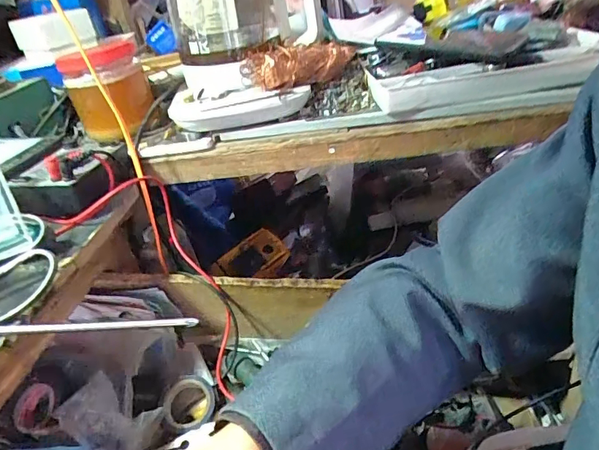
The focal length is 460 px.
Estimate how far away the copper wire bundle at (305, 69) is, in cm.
54.4
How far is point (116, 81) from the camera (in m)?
0.502
